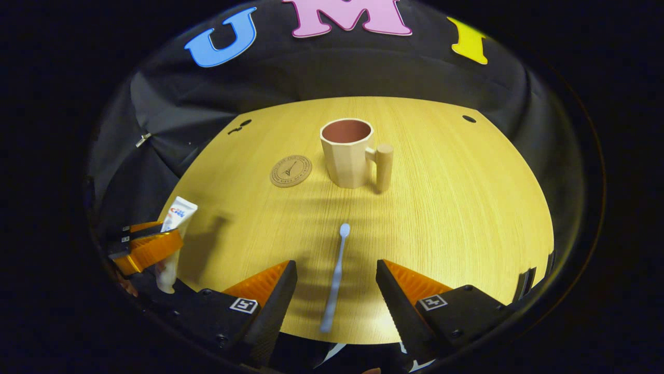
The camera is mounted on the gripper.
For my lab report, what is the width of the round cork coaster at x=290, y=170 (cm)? ~9.0 cm
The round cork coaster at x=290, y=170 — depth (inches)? ~12.9 in
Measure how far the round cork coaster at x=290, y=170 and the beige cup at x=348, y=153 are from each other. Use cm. ~15.5 cm
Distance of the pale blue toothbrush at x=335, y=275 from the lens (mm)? ~196 mm
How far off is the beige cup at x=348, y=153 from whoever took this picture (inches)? ~8.5 in
